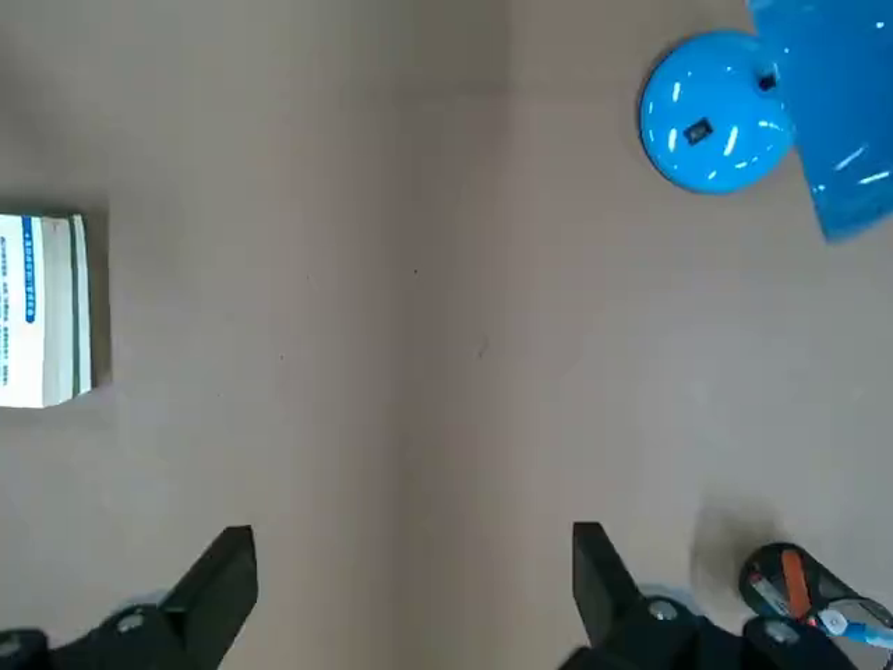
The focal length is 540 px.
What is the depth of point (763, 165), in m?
0.481
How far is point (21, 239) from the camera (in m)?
0.459
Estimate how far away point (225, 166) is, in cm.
49.7
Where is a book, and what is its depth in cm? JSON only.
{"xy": [45, 278], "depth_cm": 46.6}
